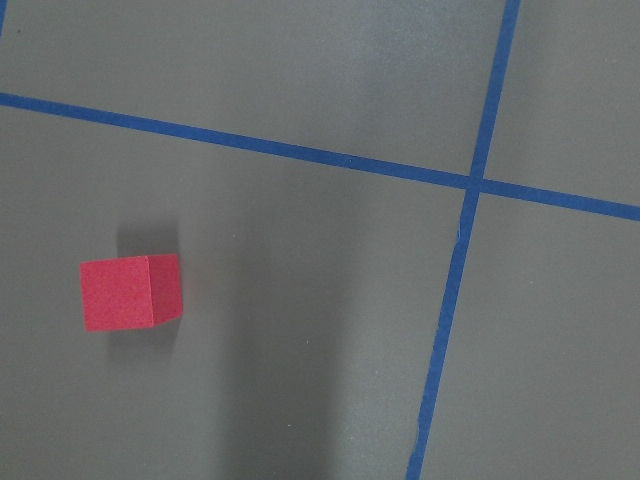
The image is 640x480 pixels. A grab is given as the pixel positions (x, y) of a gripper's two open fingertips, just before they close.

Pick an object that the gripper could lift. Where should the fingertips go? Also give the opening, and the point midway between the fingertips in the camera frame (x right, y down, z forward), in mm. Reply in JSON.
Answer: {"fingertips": [[133, 234], [142, 343]], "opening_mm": 83, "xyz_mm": [-137, 38, 348]}

